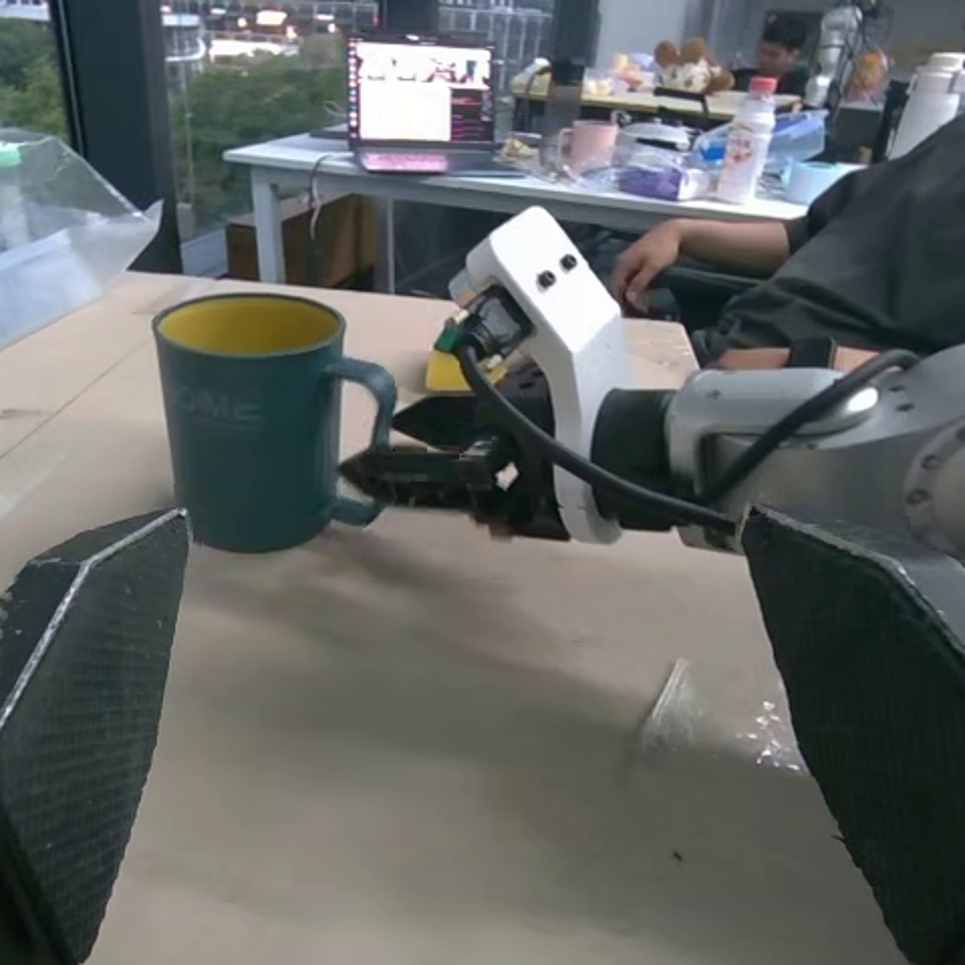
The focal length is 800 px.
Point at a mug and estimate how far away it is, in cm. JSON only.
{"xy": [254, 367], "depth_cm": 29.9}
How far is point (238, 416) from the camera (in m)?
0.310
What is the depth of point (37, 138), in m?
0.539
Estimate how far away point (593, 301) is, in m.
0.261
